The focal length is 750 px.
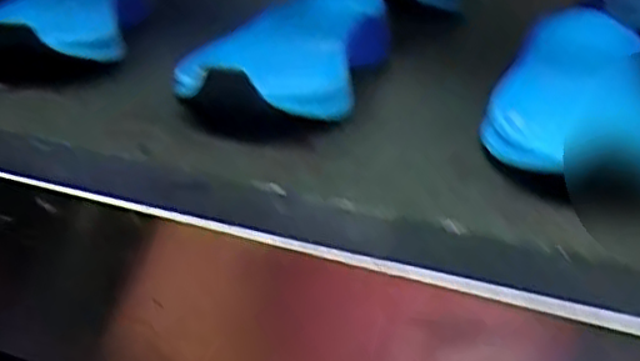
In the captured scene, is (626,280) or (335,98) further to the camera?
(335,98)

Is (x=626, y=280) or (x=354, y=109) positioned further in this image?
(x=354, y=109)

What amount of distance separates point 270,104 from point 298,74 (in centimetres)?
5.0

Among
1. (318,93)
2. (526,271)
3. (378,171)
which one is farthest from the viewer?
(318,93)

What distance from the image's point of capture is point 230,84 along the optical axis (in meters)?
0.355

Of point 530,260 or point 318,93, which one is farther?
point 318,93

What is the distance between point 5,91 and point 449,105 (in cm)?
27.1

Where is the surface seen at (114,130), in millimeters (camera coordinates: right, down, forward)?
(-104, -25, 379)

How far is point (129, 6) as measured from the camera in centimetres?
55.5

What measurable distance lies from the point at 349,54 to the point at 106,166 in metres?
0.168

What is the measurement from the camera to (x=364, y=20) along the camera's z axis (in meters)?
0.478

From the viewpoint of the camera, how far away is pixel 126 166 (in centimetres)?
37.9

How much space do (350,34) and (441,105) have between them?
0.073 metres

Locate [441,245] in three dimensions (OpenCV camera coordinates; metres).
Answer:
(0.046, 0.024, 0.281)

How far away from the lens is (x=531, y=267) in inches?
10.46

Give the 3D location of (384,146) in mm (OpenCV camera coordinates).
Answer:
(34, -18, 391)

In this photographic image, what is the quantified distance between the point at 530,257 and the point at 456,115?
20.1 centimetres

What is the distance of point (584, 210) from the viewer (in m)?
0.319

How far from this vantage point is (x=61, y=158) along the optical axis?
1.176 feet

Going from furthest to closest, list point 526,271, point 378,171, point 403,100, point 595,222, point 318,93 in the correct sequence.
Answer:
point 403,100 → point 318,93 → point 378,171 → point 595,222 → point 526,271

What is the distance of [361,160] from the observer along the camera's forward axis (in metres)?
0.367

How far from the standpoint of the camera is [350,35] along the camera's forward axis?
0.464m

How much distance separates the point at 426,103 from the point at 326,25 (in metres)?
0.080
